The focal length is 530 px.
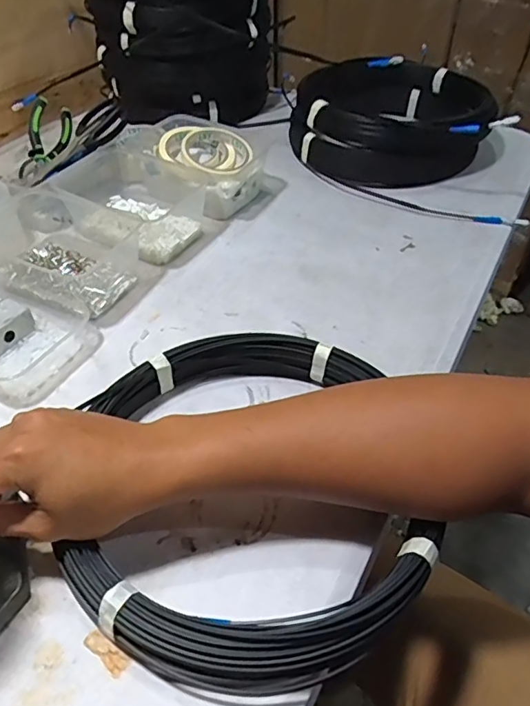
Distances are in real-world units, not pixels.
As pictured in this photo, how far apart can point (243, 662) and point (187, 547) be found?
9.6cm

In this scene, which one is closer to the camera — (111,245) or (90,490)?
(90,490)

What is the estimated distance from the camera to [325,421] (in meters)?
0.329

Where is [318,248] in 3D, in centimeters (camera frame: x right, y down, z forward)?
(6.3, -12.5, 64.5)

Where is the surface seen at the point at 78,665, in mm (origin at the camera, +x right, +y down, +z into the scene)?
(-116, 194, 319)

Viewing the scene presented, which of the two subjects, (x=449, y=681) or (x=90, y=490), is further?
(x=449, y=681)

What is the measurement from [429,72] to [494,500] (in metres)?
0.758

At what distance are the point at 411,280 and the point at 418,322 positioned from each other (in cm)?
6.7

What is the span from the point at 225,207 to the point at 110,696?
0.552m

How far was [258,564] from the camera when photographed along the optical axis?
363 mm

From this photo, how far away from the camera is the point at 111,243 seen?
2.141 feet

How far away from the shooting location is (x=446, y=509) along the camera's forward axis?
0.325 meters

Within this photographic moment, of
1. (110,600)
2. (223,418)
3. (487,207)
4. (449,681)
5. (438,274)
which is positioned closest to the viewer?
(110,600)

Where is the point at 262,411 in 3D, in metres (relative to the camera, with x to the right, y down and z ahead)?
(-0.002, 0.039, 0.348)

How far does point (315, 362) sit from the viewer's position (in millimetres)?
469

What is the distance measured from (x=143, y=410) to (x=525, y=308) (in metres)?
1.508

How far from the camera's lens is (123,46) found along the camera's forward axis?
80.5 centimetres

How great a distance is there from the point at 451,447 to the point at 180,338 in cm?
31.1

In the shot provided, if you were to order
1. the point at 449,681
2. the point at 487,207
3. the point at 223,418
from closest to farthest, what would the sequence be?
the point at 223,418 → the point at 449,681 → the point at 487,207

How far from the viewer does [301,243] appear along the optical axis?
0.662 m

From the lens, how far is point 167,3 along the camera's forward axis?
723 millimetres

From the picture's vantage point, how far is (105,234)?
2.152 ft
